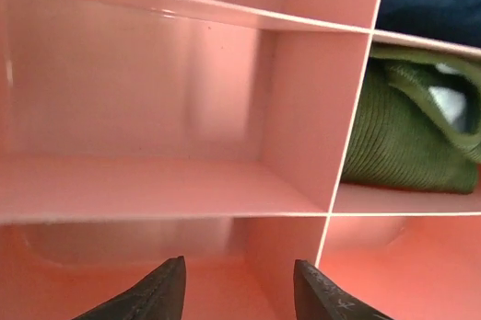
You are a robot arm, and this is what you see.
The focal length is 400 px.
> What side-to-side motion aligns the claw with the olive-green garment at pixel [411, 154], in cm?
7.7 cm right
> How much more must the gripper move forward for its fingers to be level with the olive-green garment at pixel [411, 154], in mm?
53 mm
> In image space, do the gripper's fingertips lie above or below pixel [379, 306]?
above
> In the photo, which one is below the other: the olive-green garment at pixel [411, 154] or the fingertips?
the fingertips
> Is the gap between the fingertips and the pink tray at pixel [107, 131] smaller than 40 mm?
nope
